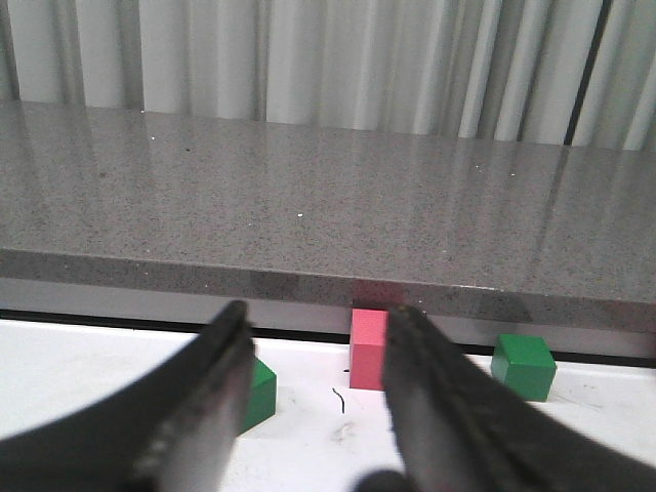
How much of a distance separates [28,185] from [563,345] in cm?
74.6

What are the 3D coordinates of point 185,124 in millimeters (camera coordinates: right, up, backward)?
(-304, 209, -1067)

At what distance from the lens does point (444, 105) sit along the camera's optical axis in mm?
1128

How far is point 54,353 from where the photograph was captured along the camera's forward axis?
0.557 metres

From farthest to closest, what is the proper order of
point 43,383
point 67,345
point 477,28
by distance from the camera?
point 477,28, point 67,345, point 43,383

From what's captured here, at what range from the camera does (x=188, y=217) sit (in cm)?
66.5

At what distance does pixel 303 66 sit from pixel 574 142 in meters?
0.625

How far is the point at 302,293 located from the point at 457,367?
1.599 ft

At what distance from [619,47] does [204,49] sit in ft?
2.865

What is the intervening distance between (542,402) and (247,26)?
2.963 feet

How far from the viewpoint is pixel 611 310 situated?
1.830 ft

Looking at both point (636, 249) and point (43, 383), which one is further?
point (636, 249)

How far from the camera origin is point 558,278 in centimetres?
58.5

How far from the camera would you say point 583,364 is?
596mm

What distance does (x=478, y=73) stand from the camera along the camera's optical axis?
107.2 cm

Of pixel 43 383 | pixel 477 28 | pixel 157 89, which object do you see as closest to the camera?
pixel 43 383

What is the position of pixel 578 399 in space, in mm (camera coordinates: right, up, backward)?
(268, -189, -545)

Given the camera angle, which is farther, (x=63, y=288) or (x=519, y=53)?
(x=519, y=53)

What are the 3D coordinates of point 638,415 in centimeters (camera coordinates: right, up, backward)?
(32.2, -20.1, -52.8)

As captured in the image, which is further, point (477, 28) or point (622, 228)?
point (477, 28)

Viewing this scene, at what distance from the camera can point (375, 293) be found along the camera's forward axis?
22.26 inches

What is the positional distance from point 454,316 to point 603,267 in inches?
7.97

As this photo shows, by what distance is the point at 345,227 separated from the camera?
26.40 inches
